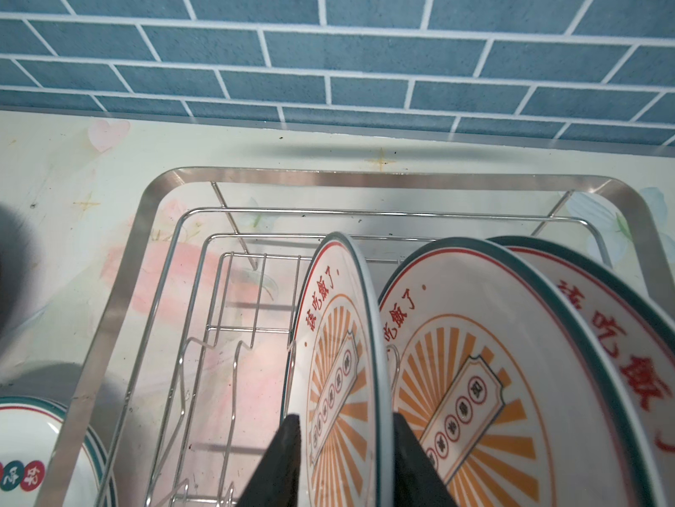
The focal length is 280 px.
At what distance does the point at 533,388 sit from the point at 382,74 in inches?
12.13

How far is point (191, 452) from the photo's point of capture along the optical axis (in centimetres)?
22.5

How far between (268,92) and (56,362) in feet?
1.099

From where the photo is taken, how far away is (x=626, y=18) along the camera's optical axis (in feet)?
0.803

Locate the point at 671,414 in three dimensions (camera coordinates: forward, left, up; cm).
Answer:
(8.0, -9.7, -4.3)

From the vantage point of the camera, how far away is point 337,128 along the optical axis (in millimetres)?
361

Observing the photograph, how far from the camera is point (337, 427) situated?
0.131m

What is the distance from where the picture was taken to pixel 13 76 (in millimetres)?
368

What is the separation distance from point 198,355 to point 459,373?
22.2 cm

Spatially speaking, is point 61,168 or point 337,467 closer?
point 337,467

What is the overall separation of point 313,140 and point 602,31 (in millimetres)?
279

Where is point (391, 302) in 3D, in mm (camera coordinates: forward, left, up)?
(194, -37, -32)

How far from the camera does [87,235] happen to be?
30.6 centimetres

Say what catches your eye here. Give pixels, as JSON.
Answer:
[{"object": "dish rack", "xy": [124, 307]}]

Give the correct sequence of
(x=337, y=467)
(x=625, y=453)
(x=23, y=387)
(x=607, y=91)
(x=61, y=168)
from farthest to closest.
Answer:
(x=61, y=168), (x=607, y=91), (x=23, y=387), (x=337, y=467), (x=625, y=453)

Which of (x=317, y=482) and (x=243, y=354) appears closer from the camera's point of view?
(x=317, y=482)

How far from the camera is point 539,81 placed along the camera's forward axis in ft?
0.977

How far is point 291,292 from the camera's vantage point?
0.897ft
